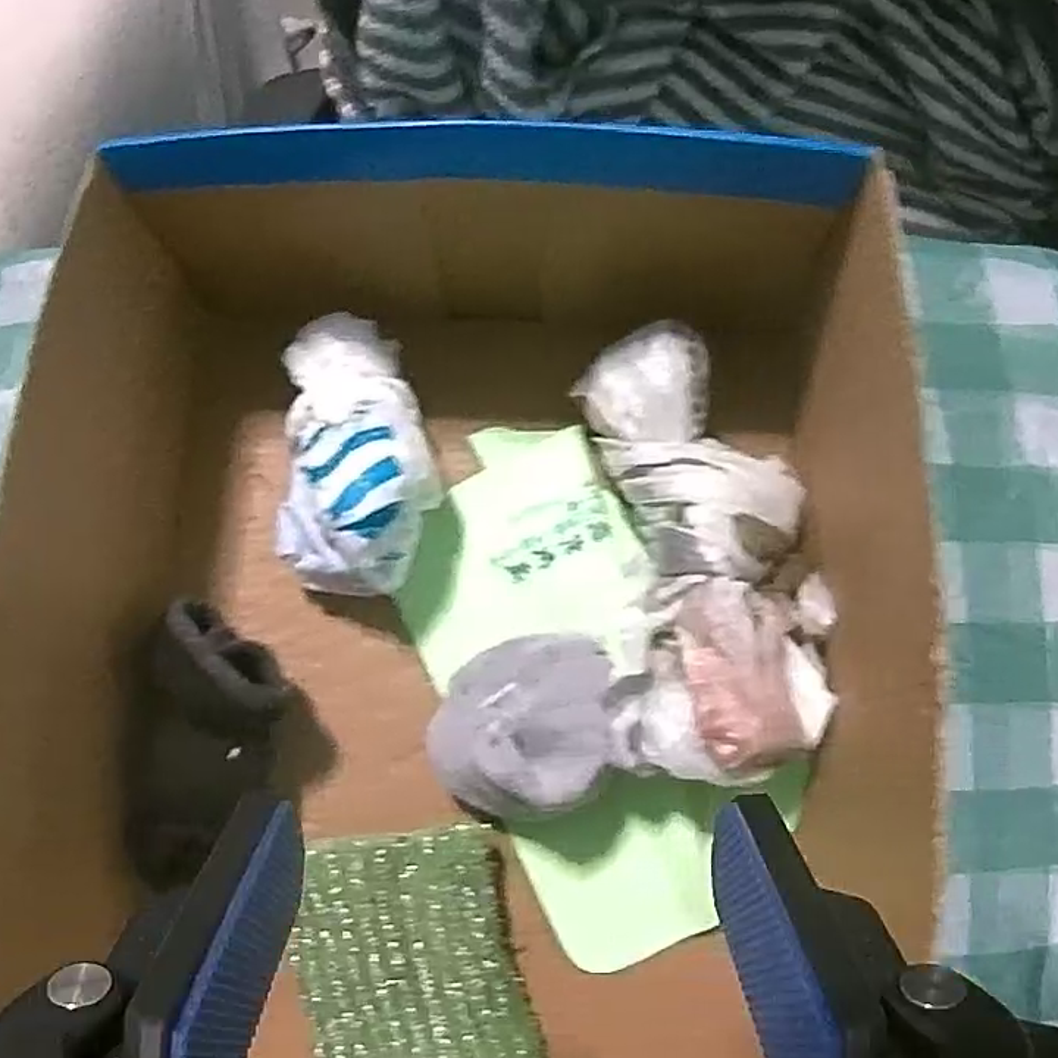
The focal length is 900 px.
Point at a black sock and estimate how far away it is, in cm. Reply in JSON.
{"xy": [200, 719], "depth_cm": 25.8}
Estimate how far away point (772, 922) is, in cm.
9.4
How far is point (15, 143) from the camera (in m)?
0.68
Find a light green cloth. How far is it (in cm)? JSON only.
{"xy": [582, 880], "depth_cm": 28.2}
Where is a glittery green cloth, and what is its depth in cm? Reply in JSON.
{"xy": [413, 998], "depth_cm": 26.3}
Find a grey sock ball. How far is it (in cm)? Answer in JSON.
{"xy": [523, 726], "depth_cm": 25.2}
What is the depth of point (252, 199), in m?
0.25
